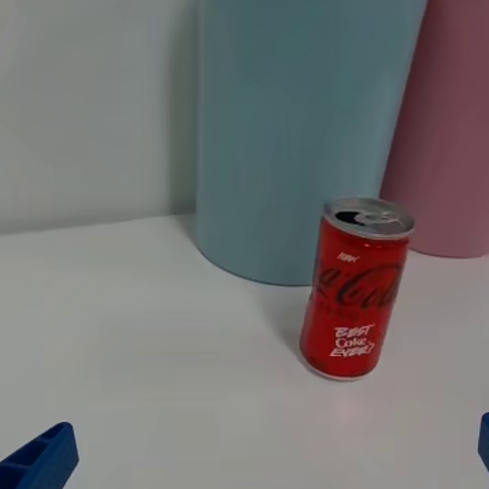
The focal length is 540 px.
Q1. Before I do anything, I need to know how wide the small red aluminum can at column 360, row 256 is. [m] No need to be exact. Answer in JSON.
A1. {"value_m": 0.05}

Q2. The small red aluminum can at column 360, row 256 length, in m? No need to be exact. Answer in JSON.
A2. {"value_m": 0.11}

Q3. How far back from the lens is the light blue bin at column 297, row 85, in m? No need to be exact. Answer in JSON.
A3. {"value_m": 0.34}

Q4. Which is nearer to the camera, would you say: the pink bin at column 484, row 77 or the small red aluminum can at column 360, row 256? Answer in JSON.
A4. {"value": "small red aluminum can"}

